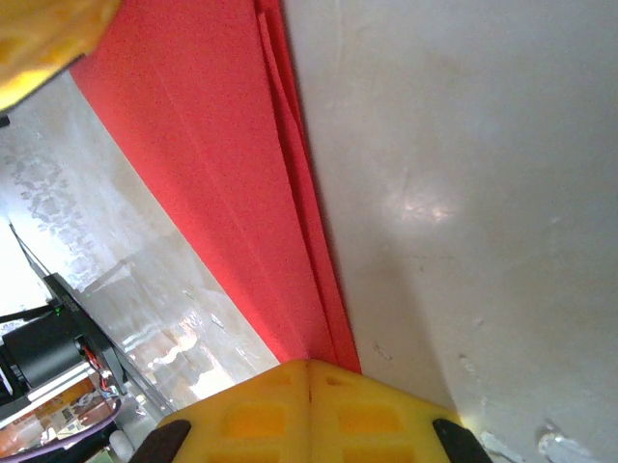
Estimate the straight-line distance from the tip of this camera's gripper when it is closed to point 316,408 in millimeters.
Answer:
26

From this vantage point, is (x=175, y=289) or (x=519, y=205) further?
(x=175, y=289)

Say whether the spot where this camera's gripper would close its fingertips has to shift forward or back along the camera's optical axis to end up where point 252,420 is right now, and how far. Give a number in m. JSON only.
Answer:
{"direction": "back", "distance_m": 0.022}

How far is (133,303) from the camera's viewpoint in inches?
8.10

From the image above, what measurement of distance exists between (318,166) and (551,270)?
0.119ft

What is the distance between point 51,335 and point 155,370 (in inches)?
8.16

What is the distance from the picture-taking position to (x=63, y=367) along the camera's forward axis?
1.250ft

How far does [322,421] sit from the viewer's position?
0.06m

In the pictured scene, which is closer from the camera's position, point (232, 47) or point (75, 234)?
point (232, 47)

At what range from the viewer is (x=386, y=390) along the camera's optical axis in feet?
0.24

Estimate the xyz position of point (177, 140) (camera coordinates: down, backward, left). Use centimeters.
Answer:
(-2.3, -9.1, 3.2)

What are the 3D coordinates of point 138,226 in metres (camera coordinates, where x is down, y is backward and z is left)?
(-0.004, -0.143, 0.064)

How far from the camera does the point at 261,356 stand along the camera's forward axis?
0.11 meters

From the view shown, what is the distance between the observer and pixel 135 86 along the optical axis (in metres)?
0.09

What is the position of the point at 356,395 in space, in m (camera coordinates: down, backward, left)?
(0.030, -0.072, -0.009)

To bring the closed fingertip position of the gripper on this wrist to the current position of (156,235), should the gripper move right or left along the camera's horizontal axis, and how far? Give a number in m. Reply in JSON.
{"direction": "left", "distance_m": 0.054}

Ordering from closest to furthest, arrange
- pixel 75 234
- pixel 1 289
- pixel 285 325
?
pixel 285 325 < pixel 75 234 < pixel 1 289

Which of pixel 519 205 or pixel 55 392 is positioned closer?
pixel 519 205

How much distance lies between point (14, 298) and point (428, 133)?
2.550 feet

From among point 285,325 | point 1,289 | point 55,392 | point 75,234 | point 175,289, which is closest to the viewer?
point 285,325

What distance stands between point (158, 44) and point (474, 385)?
3.46 inches

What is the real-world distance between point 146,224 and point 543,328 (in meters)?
0.13

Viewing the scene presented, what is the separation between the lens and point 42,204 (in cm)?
29.0

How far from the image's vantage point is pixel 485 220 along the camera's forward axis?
0.152ft

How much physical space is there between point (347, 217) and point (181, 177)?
0.06 metres

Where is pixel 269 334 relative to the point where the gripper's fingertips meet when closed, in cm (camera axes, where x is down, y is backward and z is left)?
(-0.9, -0.7, 1.1)

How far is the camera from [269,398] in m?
0.07
